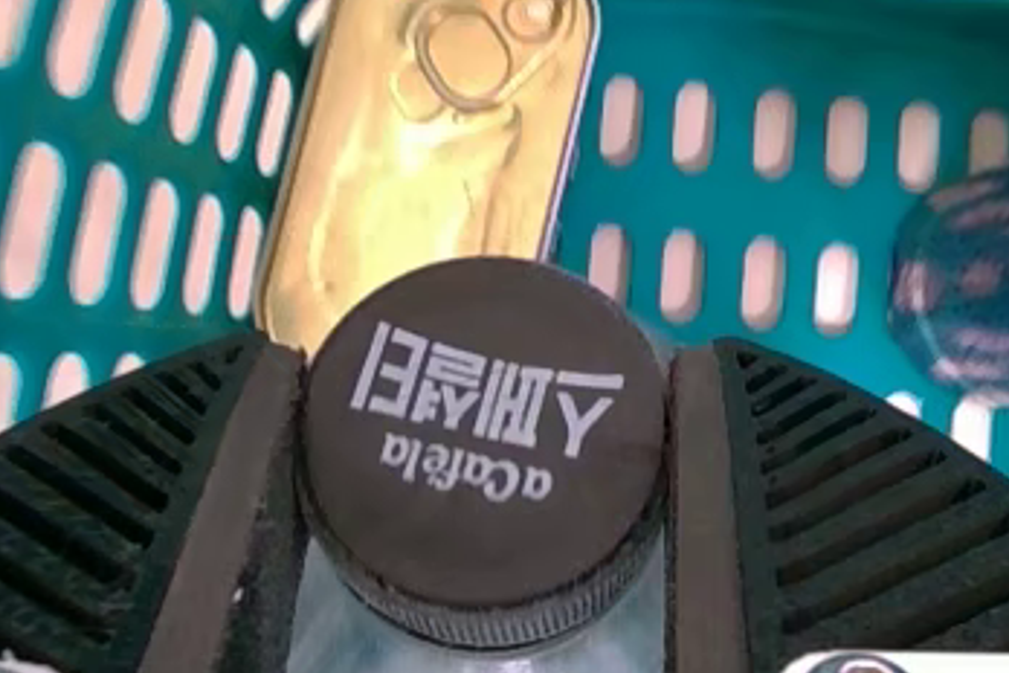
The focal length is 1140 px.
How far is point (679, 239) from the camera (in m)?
0.28
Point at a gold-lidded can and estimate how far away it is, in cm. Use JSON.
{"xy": [456, 56], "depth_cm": 22.9}
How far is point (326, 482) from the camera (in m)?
0.11
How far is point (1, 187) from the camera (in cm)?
14.8
